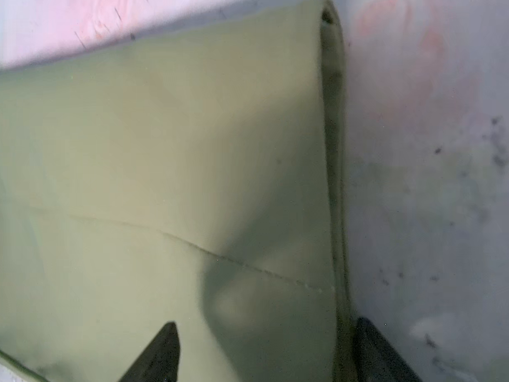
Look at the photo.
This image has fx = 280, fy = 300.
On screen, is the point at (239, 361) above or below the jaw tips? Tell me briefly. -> In the shot, the point at (239, 361) is below the jaw tips.
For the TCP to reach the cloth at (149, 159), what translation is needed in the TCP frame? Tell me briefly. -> Head 1.9 in left, 1.5 in up and 1.8 in forward.
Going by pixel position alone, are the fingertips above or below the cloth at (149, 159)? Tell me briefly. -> The fingertips appear below the cloth at (149, 159) in the shot.
